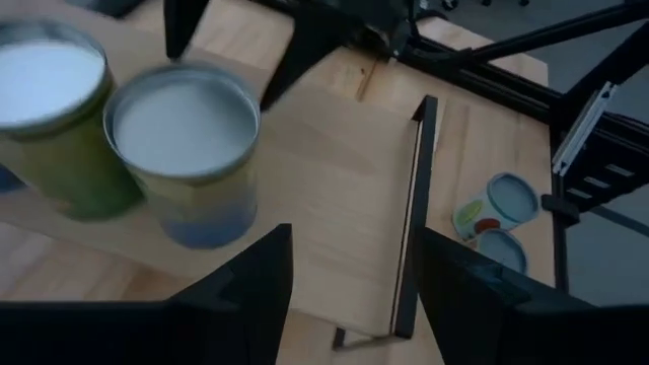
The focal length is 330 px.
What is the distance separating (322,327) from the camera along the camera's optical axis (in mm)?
348

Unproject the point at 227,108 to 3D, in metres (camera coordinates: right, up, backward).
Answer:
(-0.048, 0.037, -0.159)

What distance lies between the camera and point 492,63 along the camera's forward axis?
623 millimetres

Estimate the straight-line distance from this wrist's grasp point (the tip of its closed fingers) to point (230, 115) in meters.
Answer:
0.092

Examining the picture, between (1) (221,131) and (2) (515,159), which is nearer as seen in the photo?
(1) (221,131)

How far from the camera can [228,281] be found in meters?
0.066

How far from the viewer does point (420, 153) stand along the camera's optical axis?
0.255 meters

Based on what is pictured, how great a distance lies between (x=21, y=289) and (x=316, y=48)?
1.175 feet

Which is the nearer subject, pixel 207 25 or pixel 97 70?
pixel 97 70

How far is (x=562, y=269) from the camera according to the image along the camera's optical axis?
17.60 inches

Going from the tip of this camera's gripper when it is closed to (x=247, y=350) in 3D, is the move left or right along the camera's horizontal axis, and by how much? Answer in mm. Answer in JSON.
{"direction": "left", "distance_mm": 25}

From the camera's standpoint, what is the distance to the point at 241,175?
6.44 inches

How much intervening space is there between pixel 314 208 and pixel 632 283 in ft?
6.475

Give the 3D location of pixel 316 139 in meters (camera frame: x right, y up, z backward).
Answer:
(-0.009, 0.040, -0.281)

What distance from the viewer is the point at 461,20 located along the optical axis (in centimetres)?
244.1

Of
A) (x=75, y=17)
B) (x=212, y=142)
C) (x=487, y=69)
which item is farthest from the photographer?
(x=487, y=69)

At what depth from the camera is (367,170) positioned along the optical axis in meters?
0.276

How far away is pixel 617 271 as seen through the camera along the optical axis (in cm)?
154.0

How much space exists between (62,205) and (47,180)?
0.031m

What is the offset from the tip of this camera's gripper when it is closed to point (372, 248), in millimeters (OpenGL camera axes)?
(24, -27, -133)

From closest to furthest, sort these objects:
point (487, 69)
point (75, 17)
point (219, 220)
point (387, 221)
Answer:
point (219, 220)
point (387, 221)
point (75, 17)
point (487, 69)

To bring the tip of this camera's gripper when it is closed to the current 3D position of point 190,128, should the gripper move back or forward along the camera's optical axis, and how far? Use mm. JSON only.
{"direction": "forward", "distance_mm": 41}

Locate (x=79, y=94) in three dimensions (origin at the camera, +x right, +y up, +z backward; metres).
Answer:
(-0.110, 0.041, -0.144)

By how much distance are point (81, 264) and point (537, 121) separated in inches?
28.25

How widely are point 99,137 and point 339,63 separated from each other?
458 millimetres

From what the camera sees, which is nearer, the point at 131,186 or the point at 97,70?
the point at 97,70

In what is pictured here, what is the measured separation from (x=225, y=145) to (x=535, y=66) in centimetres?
74.1
